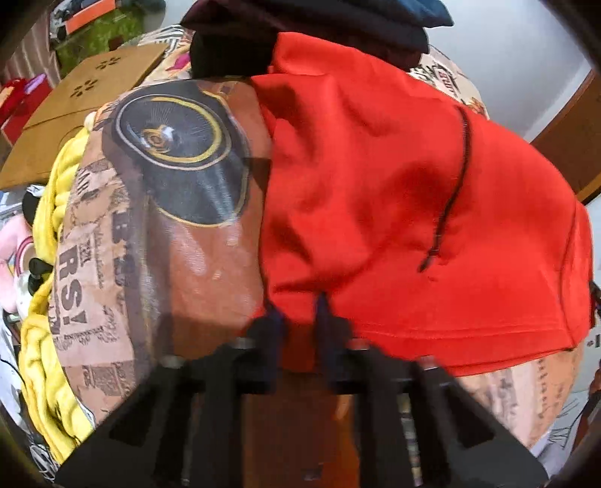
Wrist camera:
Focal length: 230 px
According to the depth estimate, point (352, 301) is 12.0 centimetres from the camera.
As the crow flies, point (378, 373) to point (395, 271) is 7.6 centimetres.
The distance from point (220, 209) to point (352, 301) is 9.5 centimetres.
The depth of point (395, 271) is 12.7 centimetres.
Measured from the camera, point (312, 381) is 10.4 centimetres away.
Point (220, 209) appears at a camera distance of 13.7 centimetres.
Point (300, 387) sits 10.2 centimetres from the camera.
